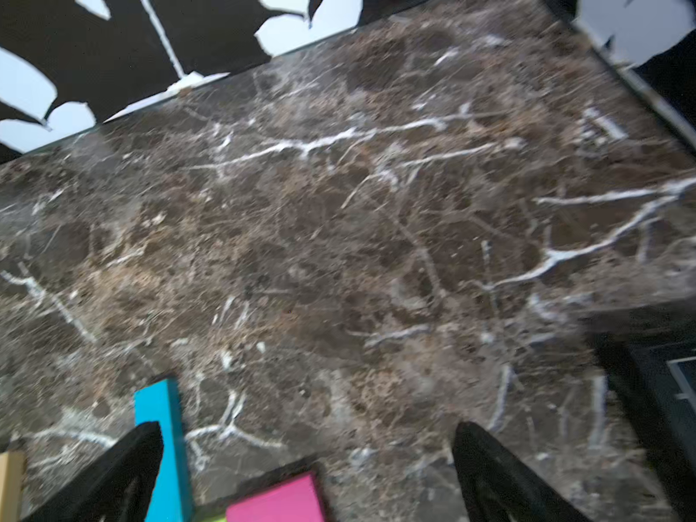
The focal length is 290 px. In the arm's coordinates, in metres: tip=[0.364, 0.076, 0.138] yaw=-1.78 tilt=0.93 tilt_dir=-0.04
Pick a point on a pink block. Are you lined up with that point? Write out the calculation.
Pink block: at (289, 503)
Where the gripper would land if lowered vertically: (345, 427)
Error right in the image ≈ -0.035 m
Error up in the image ≈ -0.040 m
Image right, in the arm's axes = (cos(yaw), sin(yaw)) = (cos(-1.78), sin(-1.78)) = (-0.208, -0.978)
Image up, in the arm's axes = (-sin(yaw), cos(yaw)) = (0.978, -0.208)
Move = error right × image right + error up × image up = -0.035 × (-0.208, -0.978) + (-0.040) × (0.978, -0.208) = (-0.032, 0.043) m
Goal = tip + move = (0.364, 0.076) + (-0.032, 0.043) = (0.332, 0.119) m
Distance to move = √((-0.032)² + 0.043²) = 0.054 m
Lined up (within 0.02 m)? 0.054 ≥ 0.02, so no
